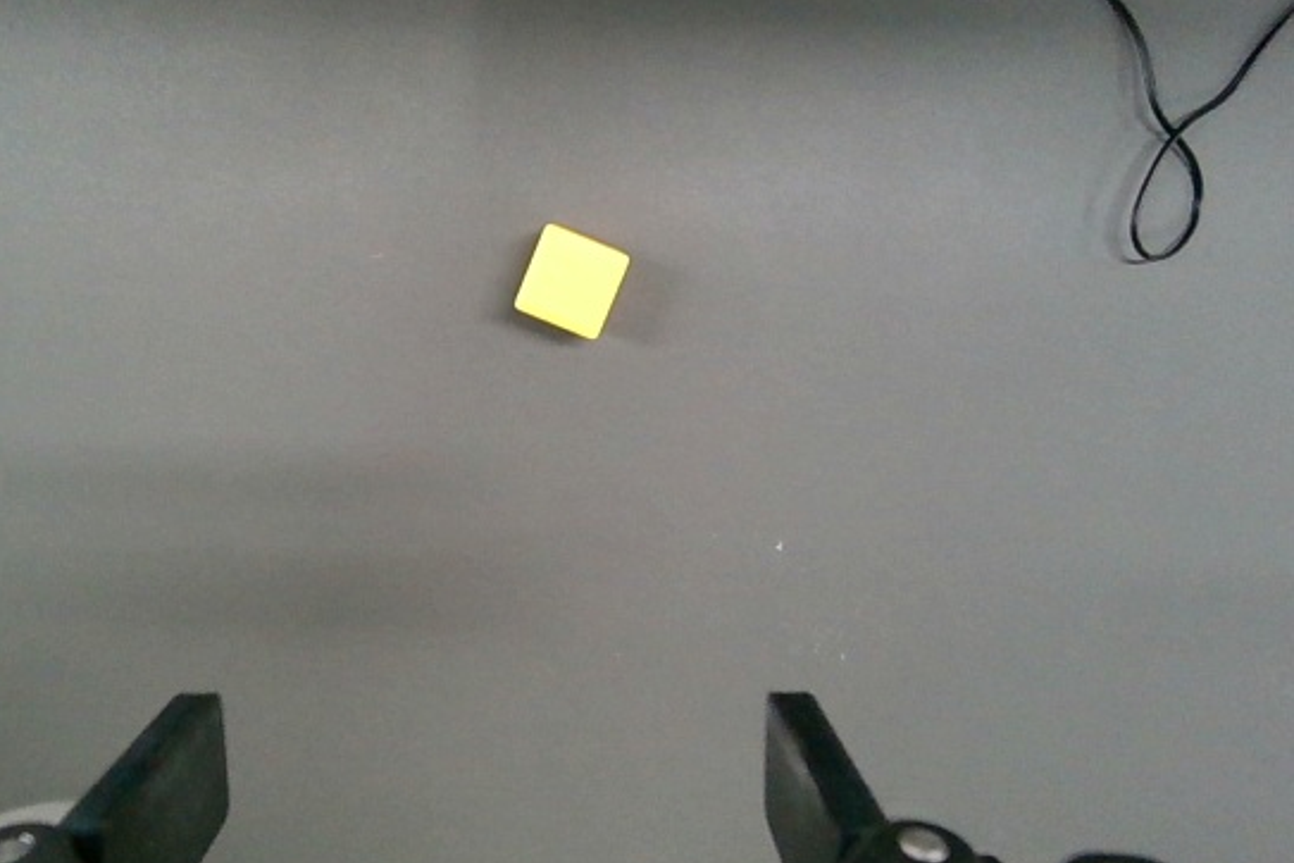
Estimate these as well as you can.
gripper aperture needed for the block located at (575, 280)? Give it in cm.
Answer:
roughly 5.3 centimetres
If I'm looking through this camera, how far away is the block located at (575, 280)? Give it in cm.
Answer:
roughly 51.2 centimetres
